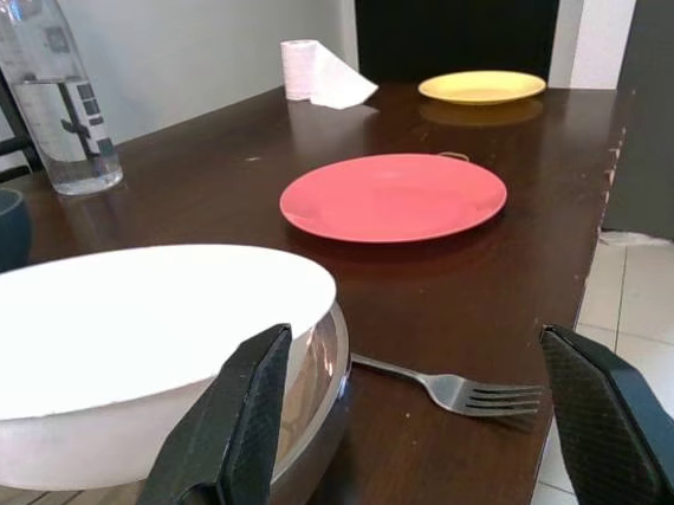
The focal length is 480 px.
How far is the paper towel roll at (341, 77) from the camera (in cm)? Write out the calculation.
True size ~ 16.9 cm
Edges: (282, 67), (375, 84)
Size in the image = sqrt((375 - 282)**2 + (84 - 67)**2) = 95 px
Depth = focal length * true size / size in the image = 480 * 16.9 / 95 = 85.4 cm
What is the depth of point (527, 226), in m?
0.390
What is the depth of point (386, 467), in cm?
20.4
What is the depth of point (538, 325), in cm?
28.3
